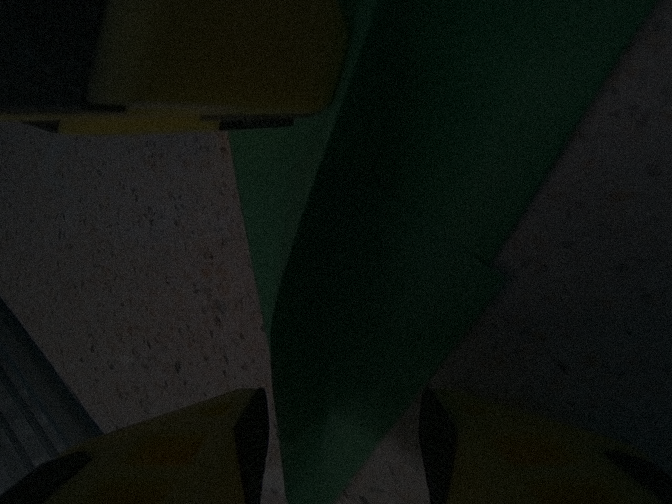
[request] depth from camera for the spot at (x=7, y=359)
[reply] About 24.5 cm
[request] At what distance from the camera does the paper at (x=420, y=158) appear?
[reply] About 9.3 cm
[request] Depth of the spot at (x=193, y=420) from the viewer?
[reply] About 7.4 cm
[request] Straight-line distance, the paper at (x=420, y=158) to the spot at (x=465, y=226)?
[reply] About 1.8 cm
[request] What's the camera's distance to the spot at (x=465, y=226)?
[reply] About 9.1 cm
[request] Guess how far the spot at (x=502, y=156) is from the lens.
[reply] About 8.5 cm
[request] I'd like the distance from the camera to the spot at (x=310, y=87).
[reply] About 6.5 cm
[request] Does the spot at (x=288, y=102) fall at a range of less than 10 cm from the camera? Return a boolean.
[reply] True
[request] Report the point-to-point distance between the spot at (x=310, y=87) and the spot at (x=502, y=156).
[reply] About 4.4 cm
